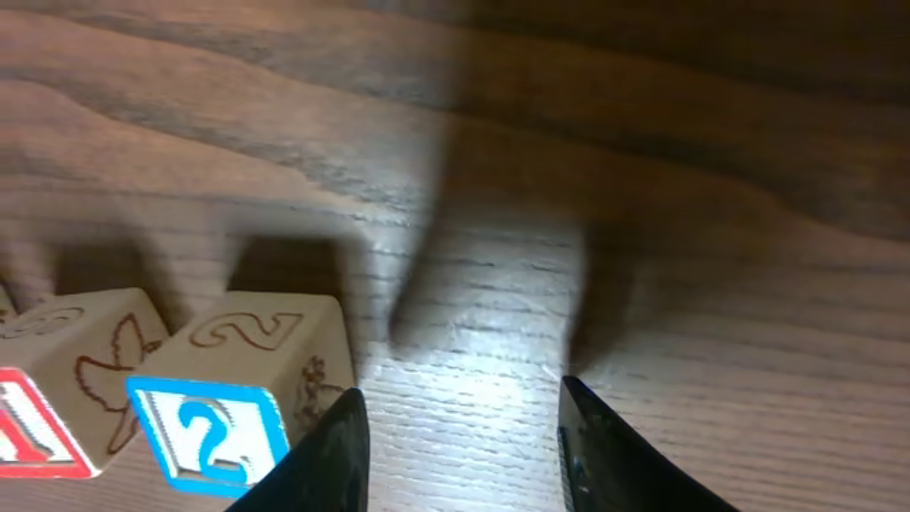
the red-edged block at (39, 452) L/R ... left
